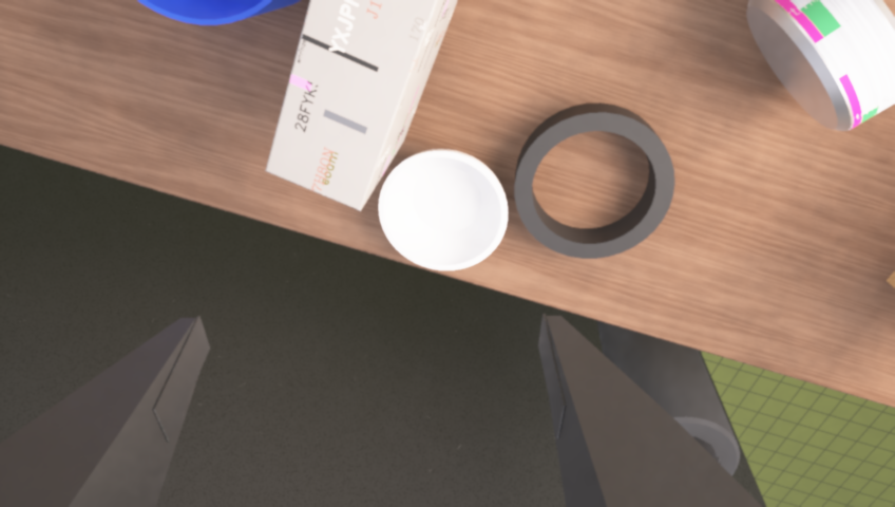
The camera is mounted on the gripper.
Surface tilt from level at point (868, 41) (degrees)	11
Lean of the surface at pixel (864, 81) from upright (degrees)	79
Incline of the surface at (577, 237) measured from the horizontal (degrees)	89
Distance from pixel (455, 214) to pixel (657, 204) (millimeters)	133
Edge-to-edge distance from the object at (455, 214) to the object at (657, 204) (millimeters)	6
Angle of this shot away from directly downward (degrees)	29
